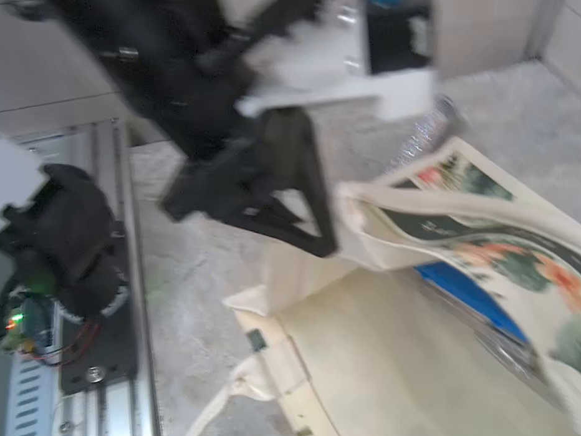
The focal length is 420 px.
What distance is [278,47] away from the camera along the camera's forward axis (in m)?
0.208

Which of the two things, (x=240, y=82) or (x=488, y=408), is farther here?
(x=488, y=408)

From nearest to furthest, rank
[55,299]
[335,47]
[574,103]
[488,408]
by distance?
[335,47], [488,408], [55,299], [574,103]

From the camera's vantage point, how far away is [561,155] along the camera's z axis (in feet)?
1.919

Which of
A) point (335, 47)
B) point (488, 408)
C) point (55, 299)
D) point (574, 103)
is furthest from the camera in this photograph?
point (574, 103)

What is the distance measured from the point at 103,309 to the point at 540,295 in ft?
1.348

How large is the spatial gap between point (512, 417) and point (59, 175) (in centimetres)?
45.4

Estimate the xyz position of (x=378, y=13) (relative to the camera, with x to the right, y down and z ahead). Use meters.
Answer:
(0.039, -0.080, 0.186)

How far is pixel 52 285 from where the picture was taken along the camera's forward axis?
395mm

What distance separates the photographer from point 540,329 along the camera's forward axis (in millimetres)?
198

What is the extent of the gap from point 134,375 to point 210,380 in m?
0.076

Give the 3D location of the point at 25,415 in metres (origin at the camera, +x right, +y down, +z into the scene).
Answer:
(-0.247, 0.176, 0.410)

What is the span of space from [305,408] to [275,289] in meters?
0.099

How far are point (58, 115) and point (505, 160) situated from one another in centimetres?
66.4

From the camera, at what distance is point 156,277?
19.82 inches

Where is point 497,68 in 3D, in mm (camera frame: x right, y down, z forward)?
(404, -267, 805)

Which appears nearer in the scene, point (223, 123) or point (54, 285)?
point (223, 123)

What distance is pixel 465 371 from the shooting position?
384 mm

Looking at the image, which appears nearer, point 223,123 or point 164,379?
point 223,123

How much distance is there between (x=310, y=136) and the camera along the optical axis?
0.235m

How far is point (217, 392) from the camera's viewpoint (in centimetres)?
41.0

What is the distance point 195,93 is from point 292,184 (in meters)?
0.061

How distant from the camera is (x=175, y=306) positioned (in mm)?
475
